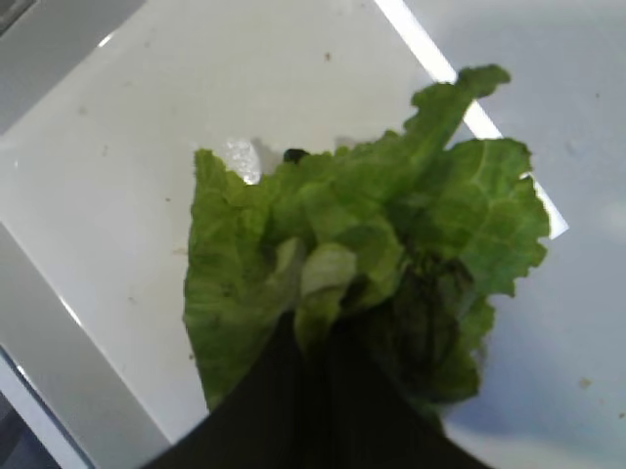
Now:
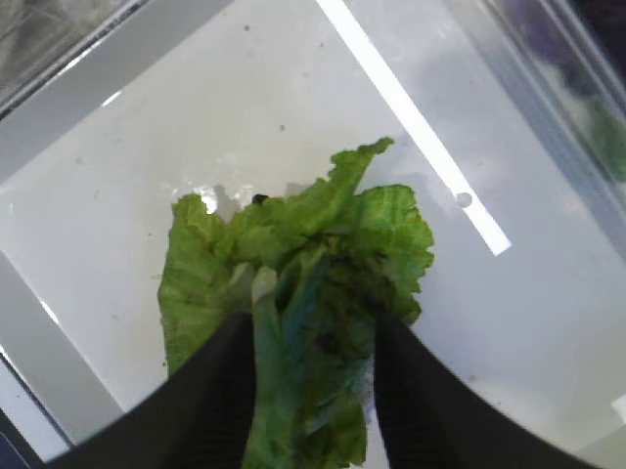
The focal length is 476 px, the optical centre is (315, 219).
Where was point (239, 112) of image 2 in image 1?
[271, 40]
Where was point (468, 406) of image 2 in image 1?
on the gripper
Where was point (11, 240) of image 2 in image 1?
[10, 210]
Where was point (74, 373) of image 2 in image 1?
[87, 367]
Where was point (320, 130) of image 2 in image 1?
[377, 58]
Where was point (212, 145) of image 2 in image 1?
[240, 84]
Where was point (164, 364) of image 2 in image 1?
[191, 357]
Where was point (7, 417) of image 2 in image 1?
[18, 415]
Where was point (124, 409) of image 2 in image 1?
[147, 409]
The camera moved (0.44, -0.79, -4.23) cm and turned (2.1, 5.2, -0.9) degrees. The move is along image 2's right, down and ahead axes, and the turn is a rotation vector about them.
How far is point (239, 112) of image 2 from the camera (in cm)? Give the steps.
In image 1: (271, 40)
Lens distortion: small
With the camera's turn undone = (271, 40) rotated by (-2.1, -5.2, 0.9) degrees = (231, 57)
Parallax in y = 57 - 112 = -55 px
Pixels from centre = 57 - 219 = -162 px
Depth = (focal length × move down - pixels from centre × move ahead) / parallax = (476 × (-0.79) - (-162) × (-4.23)) / (-55) = (-376.04 - 685.26) / (-55) = -1061.3 / (-55) = 19.3 cm
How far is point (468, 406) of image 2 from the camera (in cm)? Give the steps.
In image 1: it moves with the camera, so can't triangulate
Depth by eye ≈ 7.8 cm
